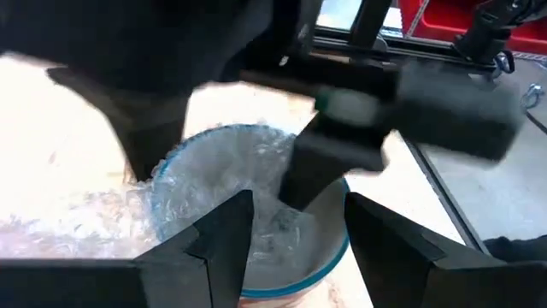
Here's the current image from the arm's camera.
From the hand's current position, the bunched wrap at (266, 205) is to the left.
